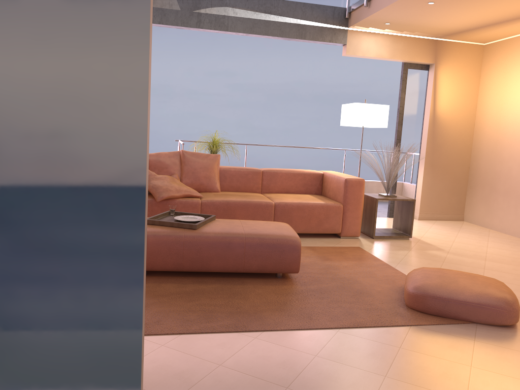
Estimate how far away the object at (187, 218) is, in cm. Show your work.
Opposite edges: (174, 218), (204, 218)
True size ≈ 24.3 cm
Size in the image = 204 − 174 = 30 px
Focal length ≈ 450 px
Depth = focal length × true size / size in the image = 450 × 24.3 / 30 = 364.5 cm
